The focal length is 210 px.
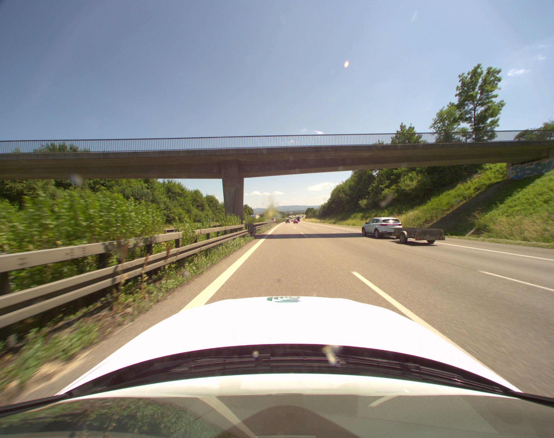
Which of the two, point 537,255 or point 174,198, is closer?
point 537,255

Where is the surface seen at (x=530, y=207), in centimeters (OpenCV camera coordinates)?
(1887, -72, 1570)

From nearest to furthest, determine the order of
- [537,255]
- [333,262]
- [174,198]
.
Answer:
[333,262] → [537,255] → [174,198]

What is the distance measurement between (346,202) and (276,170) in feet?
188

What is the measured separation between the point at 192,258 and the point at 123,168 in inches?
598

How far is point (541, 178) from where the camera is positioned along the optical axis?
18.7 m

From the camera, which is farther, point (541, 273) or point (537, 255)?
point (537, 255)

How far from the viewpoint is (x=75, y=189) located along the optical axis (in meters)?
28.9

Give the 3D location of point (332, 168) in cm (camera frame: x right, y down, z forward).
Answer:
(477, -450, 1931)

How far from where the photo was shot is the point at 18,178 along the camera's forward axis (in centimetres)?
1733

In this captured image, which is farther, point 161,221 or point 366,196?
point 366,196

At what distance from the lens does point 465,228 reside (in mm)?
19037

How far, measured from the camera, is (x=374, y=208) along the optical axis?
4537 centimetres

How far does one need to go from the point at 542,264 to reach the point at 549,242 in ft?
29.0

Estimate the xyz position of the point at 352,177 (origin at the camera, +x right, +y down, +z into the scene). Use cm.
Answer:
(2508, -1402, 7277)

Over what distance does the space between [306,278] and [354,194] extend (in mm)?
61146

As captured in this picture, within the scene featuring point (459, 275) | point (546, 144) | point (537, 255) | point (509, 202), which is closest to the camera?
point (459, 275)

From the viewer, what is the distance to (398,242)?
43.8 ft

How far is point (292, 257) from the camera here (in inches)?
337

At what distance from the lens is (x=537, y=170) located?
20980 millimetres

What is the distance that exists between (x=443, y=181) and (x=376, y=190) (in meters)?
18.9

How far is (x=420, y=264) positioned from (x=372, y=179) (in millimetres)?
56183

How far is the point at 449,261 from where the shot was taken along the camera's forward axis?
7.25 metres
